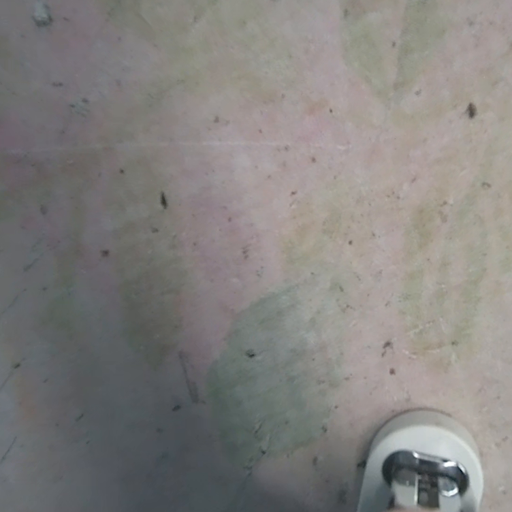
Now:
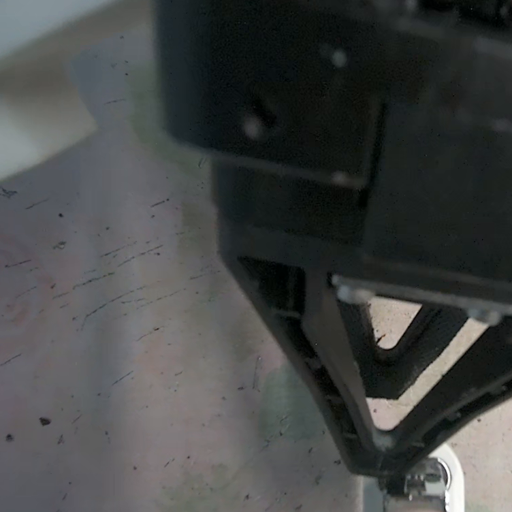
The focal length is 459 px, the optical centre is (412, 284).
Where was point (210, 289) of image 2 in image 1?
[63, 276]
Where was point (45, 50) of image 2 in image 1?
moved
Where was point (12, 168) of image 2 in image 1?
moved
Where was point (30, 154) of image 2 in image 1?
moved
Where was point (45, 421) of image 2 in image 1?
out of view
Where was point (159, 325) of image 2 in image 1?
[18, 359]
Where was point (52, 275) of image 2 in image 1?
out of view
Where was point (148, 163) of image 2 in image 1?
out of view
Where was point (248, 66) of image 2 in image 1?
moved
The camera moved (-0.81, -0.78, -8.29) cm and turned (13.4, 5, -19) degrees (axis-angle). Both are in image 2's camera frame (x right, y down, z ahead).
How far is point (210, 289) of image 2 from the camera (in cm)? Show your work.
Match in image 1: (63, 276)
Lens distortion: small
Corrected for the turn = (63, 276) rotated by (-13.4, -5, 19) degrees = (4, 257)
Disparity in x = 4 - 210 = -206 px
Pixels from centre = 4 - 412 = -408 px
Depth = (focal length · move right - pixels from centre · move ahead) / disparity = (459 · (-0.81) - (-408) · (-8.29)) / (-206) = (-371.79 - 3382.32) / (-206) = -3754.11 / (-206) = 18.2 cm
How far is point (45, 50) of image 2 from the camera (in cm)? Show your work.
Match in image 1: it moved, so can't triangulate
Estimated depth ≈ 6.6 cm
